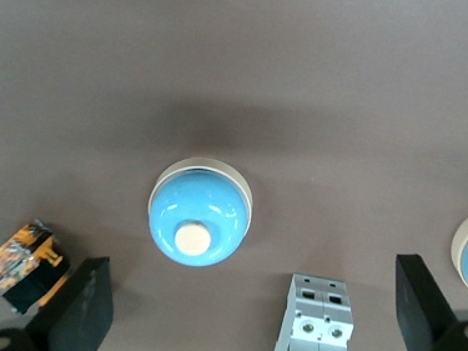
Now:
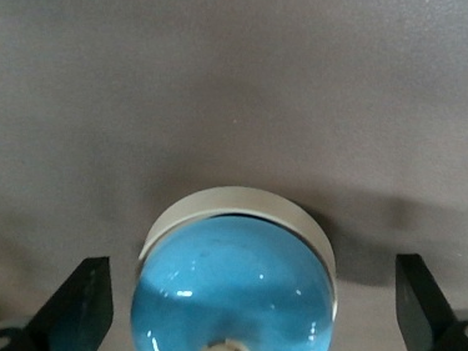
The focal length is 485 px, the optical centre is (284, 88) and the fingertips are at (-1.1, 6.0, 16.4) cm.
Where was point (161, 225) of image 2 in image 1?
[160, 181]
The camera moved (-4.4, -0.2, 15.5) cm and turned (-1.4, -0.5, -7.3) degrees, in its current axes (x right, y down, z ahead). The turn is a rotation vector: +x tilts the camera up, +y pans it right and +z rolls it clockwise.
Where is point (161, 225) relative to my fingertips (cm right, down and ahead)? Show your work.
In image 1: (160, 181)
Lens distortion: small
Corrected for the turn = (160, 181) rotated by (1.4, 0.5, 7.3) degrees = (155, 152)
Disparity in y = 152 - 225 = -73 px
Pixels from centre = 152 - 88 = 64 px
Depth = (focal length × move down - pixels from centre × move ahead) / disparity = (485 × (-0.2) - 64 × 15.5) / (-73) = (-97 - 992) / (-73) = -1089 / (-73) = 14.9 cm
Right of the camera = (x - centre x) × depth / focal length = (161 - 284) × 14.9 / 485 = -3.8 cm
Down from the camera = (y - centre y) × depth / focal length = (225 - 88) × 14.9 / 485 = 4.2 cm
From the fingertips = (right, down, depth) - fingertips = (-3.8, 4.2, 14.9) - (-1.1, 6.0, 16.4) = (-2.7, -1.8, -1.5) cm
Between the fingers? no
